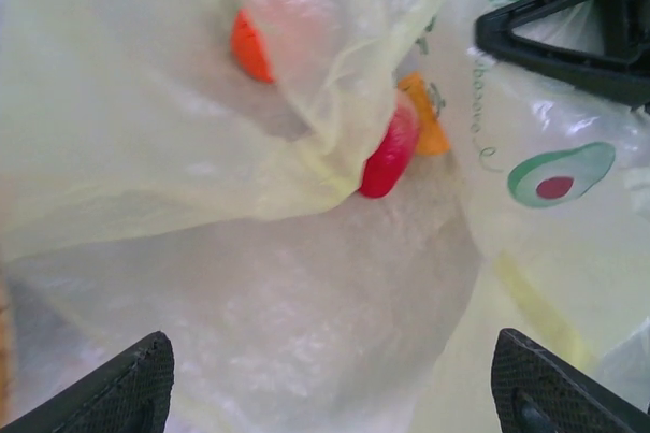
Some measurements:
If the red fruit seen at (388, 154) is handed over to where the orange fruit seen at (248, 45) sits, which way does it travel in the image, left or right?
left

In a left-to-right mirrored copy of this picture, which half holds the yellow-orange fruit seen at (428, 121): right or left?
left

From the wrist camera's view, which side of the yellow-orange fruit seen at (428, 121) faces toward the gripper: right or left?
left

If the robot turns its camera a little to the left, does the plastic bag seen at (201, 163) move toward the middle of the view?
yes

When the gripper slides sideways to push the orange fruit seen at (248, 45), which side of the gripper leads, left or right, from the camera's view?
left

